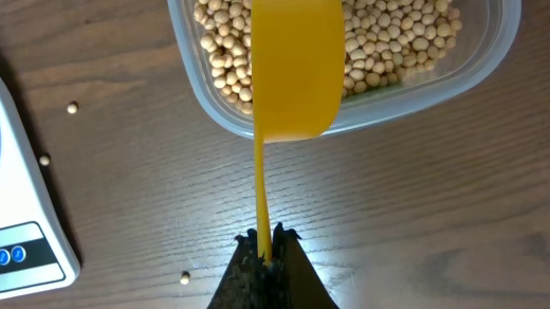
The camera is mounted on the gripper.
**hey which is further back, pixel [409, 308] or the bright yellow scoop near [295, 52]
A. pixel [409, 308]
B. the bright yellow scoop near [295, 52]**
A

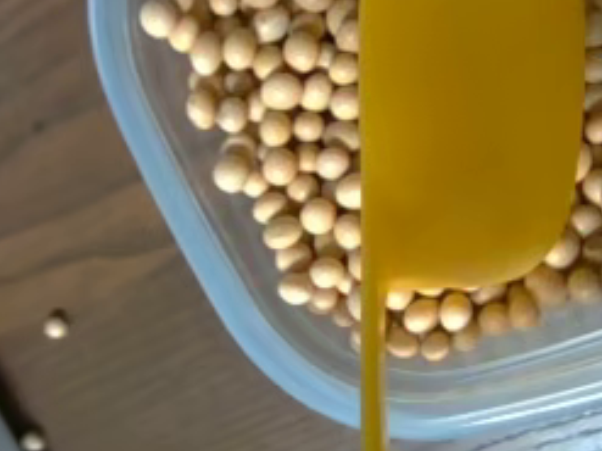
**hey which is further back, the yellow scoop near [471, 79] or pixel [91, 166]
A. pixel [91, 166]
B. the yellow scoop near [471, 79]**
A

